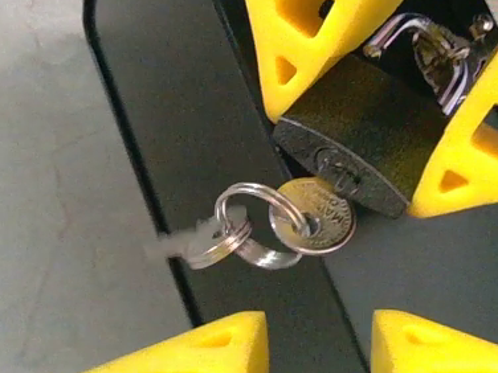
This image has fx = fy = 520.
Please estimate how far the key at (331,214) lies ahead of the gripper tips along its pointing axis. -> approx. 23 millimetres
